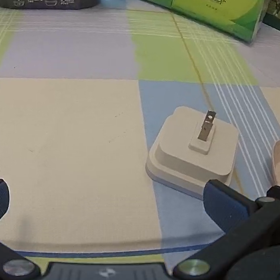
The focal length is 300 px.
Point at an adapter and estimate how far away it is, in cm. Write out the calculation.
Location: (194, 152)
Edge pixels: (180, 190), (211, 111)
Apparent size = √((211 − 180)² + (190 − 111)²) = 85 px
Real size ≈ 6.1 cm
Depth = focal length × real size / apparent size = 300 × 6.1 / 85 = 21.5 cm
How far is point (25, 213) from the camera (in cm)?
18.4
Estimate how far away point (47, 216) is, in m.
0.185
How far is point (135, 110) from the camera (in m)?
0.269
